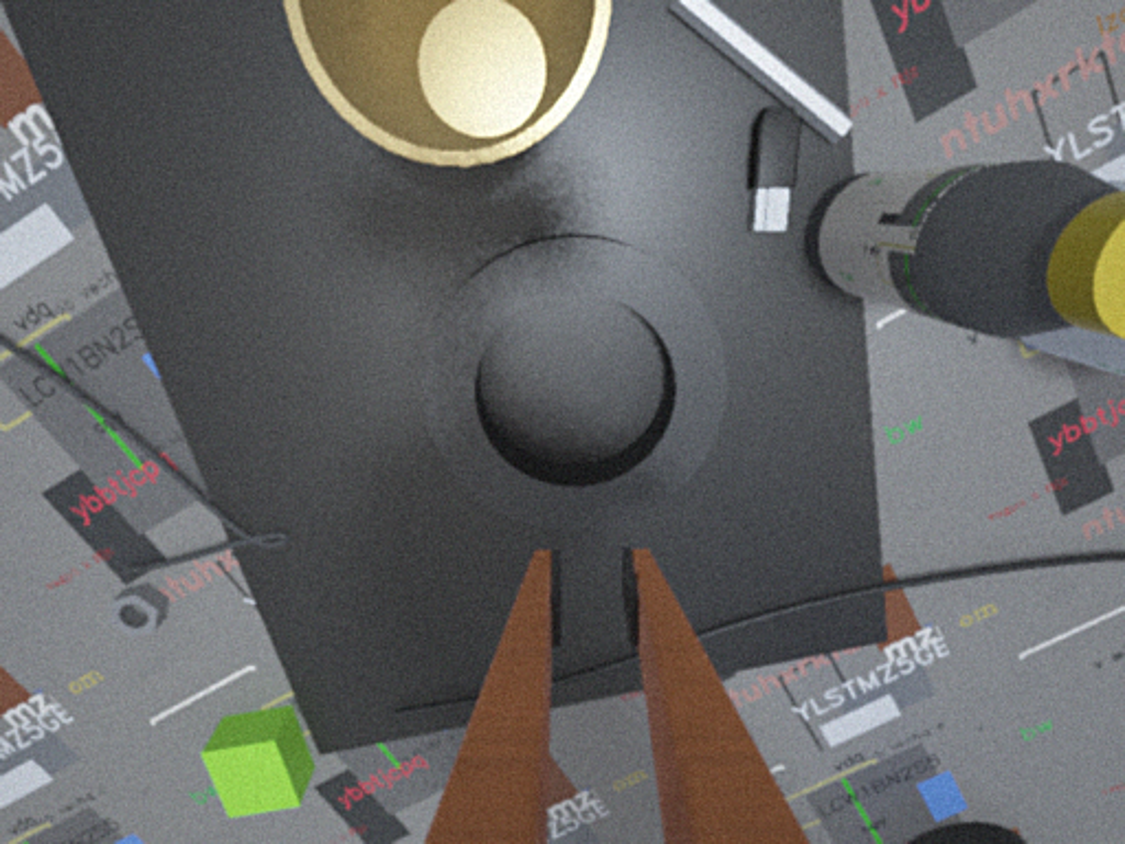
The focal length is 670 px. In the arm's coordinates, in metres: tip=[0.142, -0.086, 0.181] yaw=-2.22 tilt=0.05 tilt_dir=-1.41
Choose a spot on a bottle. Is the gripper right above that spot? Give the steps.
Bottle: pixel (978, 245)
Spot straight below the gripper: (567, 400)
Error right in the image ~ 0.096 m
Error up in the image ~ 0.067 m
Image right, in the arm's axes = (cos(yaw), sin(yaw)) = (cos(-2.22), sin(-2.22)) = (-0.605, -0.797)
Image up, in the arm's axes = (-sin(yaw), cos(yaw)) = (0.797, -0.605)
Move = error right * image right + error up * image up = 0.096 * (-0.605, -0.797) + 0.067 * (0.797, -0.605) = (-0.005, -0.117) m
Target = tip + move = (0.142, -0.086) + (-0.005, -0.117) = (0.137, -0.203) m
Distance to move = sqrt((-0.005)**2 + (-0.117)**2) = 0.117 m
Lined up (within 0.02 m)? 0.117 >= 0.02, so no
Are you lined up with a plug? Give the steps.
Plug: pixel (772, 165)
Spot straight below the gripper: (567, 400)
Error right in the image ~ 0.074 m
Error up in the image ~ 0.089 m
Image right, in the arm's axes = (cos(yaw), sin(yaw)) = (cos(-2.22), sin(-2.22)) = (-0.605, -0.797)
Image up, in the arm's axes = (-sin(yaw), cos(yaw)) = (0.797, -0.605)
Move = error right * image right + error up * image up = 0.074 * (-0.605, -0.797) + 0.089 * (0.797, -0.605) = (0.026, -0.113) m
Target = tip + move = (0.142, -0.086) + (0.026, -0.113) = (0.168, -0.199) m
Distance to move = sqrt(0.026**2 + (-0.113)**2) = 0.116 m
Lined up (within 0.02 m)? 0.116 >= 0.02, so no
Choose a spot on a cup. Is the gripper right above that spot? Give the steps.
Cup: pixel (451, 69)
Spot straight below the gripper: (567, 400)
Error right in the image ~ -0.038 m
Error up in the image ~ 0.123 m
Image right, in the arm's axes = (cos(yaw), sin(yaw)) = (cos(-2.22), sin(-2.22)) = (-0.605, -0.797)
Image up, in the arm's axes = (-sin(yaw), cos(yaw)) = (0.797, -0.605)
Move = error right * image right + error up * image up = -0.038 * (-0.605, -0.797) + 0.123 * (0.797, -0.605) = (0.121, -0.044) m
Target = tip + move = (0.142, -0.086) + (0.121, -0.044) = (0.263, -0.130) m
Distance to move = sqrt(0.121**2 + (-0.044)**2) = 0.129 m
Lined up (within 0.02 m)? 0.129 >= 0.02, so no
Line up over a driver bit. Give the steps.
Driver bit: pixel (763, 67)
Spot straight below the gripper: (567, 400)
Error right in the image ~ 0.070 m
Error up in the image ~ 0.121 m
Image right, in the arm's axes = (cos(yaw), sin(yaw)) = (cos(-2.22), sin(-2.22)) = (-0.605, -0.797)
Image up, in the arm's axes = (-sin(yaw), cos(yaw)) = (0.797, -0.605)
Move = error right * image right + error up * image up = 0.070 * (-0.605, -0.797) + 0.121 * (0.797, -0.605) = (0.054, -0.129) m
Target = tip + move = (0.142, -0.086) + (0.054, -0.129) = (0.196, -0.215) m
Distance to move = sqrt(0.054**2 + (-0.129)**2) = 0.140 m
Lined up to begin with (within 0.02 m)? 0.140 >= 0.02, so no
